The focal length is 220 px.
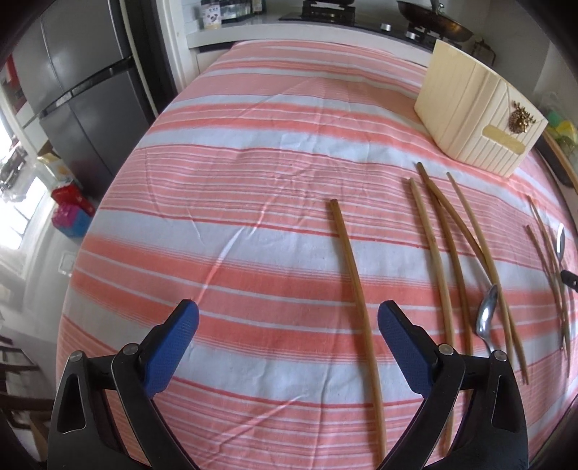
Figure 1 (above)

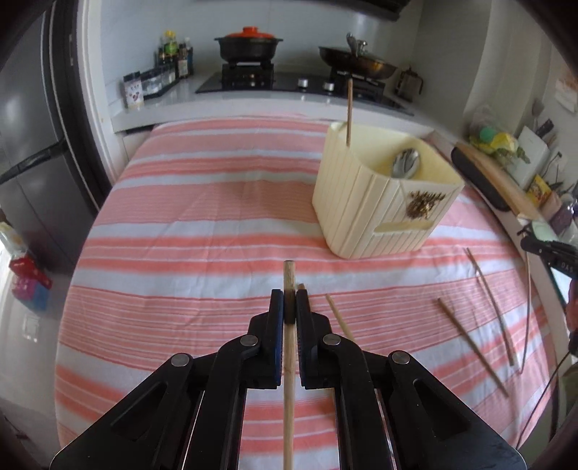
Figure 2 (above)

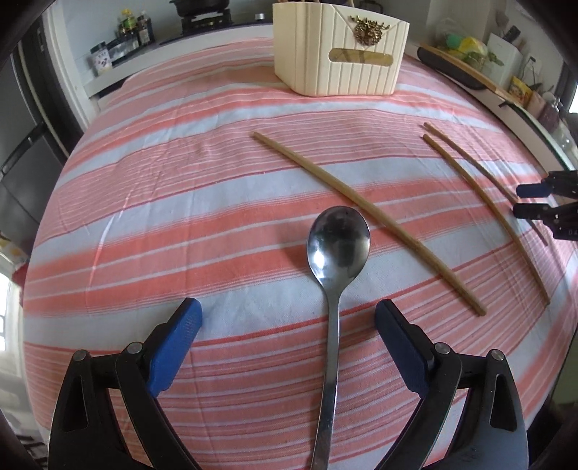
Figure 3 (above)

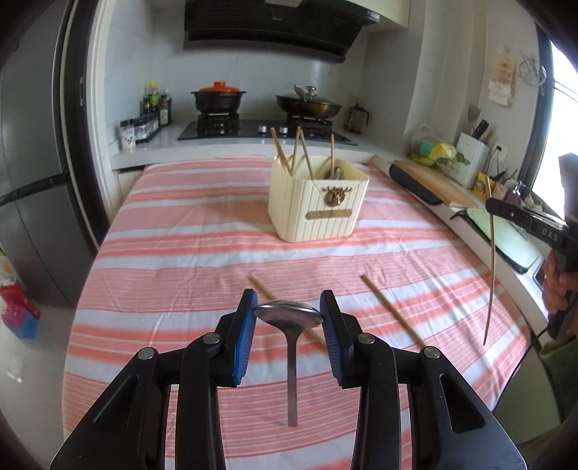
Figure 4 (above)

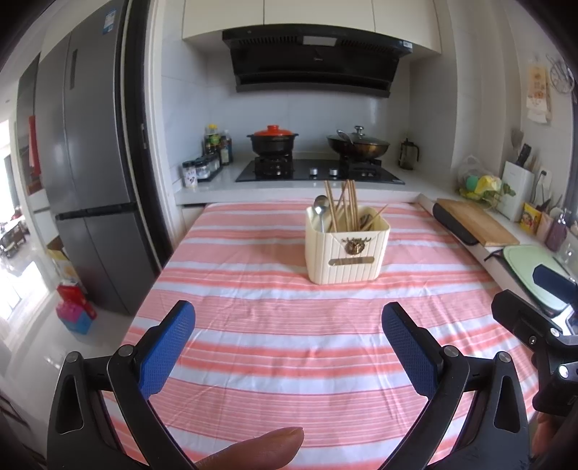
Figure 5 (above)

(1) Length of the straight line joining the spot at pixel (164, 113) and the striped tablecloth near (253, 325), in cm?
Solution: 82.3
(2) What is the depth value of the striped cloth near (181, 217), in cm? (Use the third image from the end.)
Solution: 14.2
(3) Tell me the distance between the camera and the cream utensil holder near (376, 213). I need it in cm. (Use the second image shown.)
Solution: 21.0
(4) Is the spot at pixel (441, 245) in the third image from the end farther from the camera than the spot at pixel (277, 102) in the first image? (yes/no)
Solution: no
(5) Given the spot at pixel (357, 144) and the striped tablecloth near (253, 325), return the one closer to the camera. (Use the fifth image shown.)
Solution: striped tablecloth near (253, 325)
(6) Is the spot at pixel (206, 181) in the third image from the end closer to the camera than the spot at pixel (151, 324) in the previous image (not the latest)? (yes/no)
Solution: yes
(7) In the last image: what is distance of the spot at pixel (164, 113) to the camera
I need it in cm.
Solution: 67.3
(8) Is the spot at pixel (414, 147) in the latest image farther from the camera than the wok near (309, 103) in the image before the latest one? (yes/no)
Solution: yes
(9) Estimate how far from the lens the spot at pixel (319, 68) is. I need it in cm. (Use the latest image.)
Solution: 91.3
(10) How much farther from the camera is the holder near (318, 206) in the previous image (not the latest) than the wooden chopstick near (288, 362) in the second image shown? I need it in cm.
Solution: 25.2
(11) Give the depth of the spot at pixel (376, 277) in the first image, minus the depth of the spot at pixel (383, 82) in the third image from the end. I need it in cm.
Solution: -9.4
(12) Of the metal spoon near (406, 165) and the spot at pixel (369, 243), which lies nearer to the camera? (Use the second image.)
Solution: spot at pixel (369, 243)
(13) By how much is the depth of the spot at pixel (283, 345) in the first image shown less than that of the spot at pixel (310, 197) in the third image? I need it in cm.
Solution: 3.2
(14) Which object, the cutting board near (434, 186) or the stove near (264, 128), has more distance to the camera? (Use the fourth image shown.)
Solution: stove
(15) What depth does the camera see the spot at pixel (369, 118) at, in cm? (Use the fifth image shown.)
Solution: 116.9
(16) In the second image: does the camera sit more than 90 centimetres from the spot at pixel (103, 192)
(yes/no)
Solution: no
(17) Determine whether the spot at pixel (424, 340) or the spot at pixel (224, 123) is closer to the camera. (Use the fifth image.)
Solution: spot at pixel (424, 340)
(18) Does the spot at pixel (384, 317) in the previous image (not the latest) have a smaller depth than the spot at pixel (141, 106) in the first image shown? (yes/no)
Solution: yes
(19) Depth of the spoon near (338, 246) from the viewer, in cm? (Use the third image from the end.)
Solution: 11.7
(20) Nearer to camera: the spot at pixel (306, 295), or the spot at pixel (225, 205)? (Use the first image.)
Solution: spot at pixel (306, 295)
